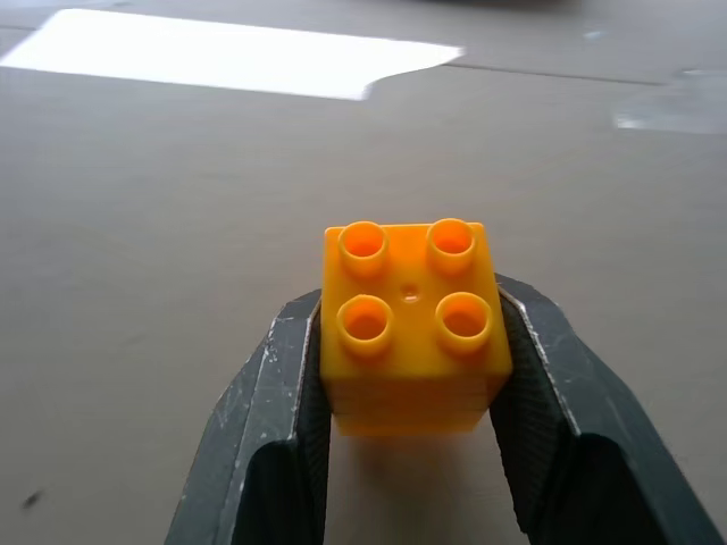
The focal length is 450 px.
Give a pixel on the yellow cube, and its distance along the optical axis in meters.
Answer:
(409, 330), 0.074 meters

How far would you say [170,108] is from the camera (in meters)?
0.182

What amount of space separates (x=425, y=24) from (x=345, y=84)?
0.079 meters

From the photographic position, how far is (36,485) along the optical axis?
88mm

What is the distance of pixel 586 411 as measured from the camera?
0.189ft

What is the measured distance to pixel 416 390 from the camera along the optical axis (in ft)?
0.241

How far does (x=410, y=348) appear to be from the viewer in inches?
2.84

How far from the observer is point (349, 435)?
0.090 m

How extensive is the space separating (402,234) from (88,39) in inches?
8.88

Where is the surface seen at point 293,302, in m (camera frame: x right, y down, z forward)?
(-0.013, 0.005, 0.082)

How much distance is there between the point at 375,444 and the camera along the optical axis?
8.9 cm

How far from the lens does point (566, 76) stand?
0.215 metres

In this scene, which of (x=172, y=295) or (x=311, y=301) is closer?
(x=311, y=301)

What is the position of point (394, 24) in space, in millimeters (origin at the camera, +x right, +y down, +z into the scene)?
(16, -135, 241)

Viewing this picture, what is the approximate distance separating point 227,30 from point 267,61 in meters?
0.041

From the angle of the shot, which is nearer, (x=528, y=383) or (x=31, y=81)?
(x=528, y=383)

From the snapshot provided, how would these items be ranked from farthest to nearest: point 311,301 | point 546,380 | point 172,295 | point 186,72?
point 186,72 > point 172,295 > point 311,301 > point 546,380
